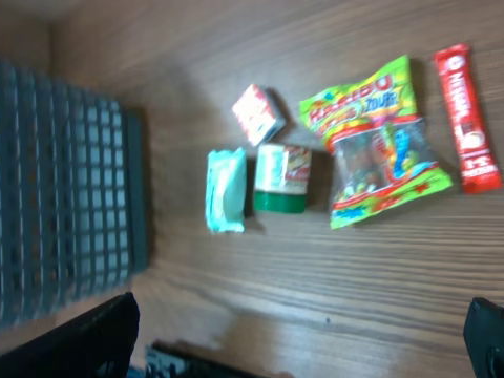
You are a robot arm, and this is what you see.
Question: Length of the teal pack @ (x=226, y=173) (longest side)?
1) 0.207 m
2) 0.117 m
3) 0.366 m
4) 0.066 m
Answer: 2) 0.117 m

Question: Say which is nearer to the lens: the teal pack @ (x=226, y=173) or the red sachet @ (x=480, y=174).
1) the red sachet
2) the teal pack
Answer: 1) the red sachet

Question: How far should the jaws open to grab the teal pack @ (x=226, y=173)?
1) 0.028 m
2) 0.059 m
3) 0.126 m
4) 0.013 m
Answer: 2) 0.059 m

